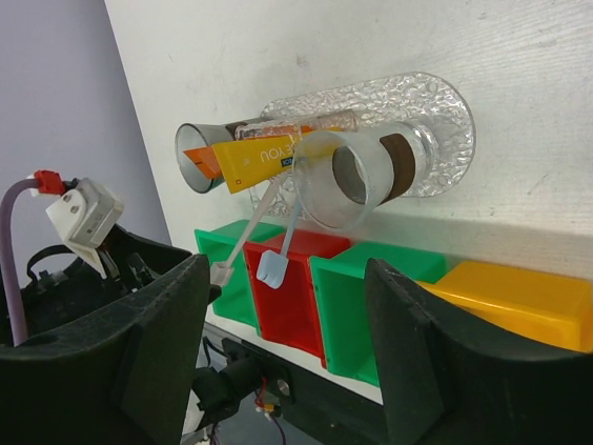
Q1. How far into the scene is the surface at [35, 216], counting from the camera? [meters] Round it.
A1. I'd say 0.76 meters.

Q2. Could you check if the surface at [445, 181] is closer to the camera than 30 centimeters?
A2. Nope

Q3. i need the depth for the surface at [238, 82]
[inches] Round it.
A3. I'd estimate 22 inches.

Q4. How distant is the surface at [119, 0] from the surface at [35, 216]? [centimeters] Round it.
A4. It's about 42 centimeters.

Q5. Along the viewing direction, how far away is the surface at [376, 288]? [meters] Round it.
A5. Roughly 0.13 meters from the viewpoint.

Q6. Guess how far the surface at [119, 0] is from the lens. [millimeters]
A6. Somewhere near 723 millimeters.

